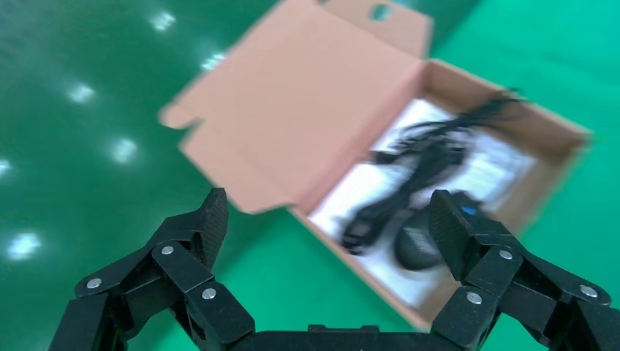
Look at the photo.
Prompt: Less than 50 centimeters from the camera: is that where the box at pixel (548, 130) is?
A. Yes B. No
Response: A.

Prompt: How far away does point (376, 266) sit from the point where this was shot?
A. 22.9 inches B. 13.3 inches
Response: B.

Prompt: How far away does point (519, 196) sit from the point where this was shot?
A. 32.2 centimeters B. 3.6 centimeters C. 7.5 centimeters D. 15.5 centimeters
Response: A.

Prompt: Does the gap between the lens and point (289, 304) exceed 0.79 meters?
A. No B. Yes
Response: A.

